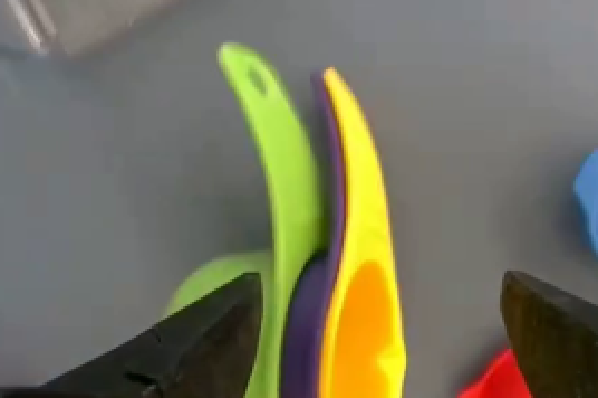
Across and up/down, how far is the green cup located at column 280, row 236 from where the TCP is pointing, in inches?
1.2 in left and 0.3 in up

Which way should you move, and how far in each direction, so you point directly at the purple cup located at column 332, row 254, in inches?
0.7 in left and 0.0 in up

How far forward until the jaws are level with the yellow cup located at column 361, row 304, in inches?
1.2 in

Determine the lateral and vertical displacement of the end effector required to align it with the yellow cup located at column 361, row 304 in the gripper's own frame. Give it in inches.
0.3 in left and 0.8 in down

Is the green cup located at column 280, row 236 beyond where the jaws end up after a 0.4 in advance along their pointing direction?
yep

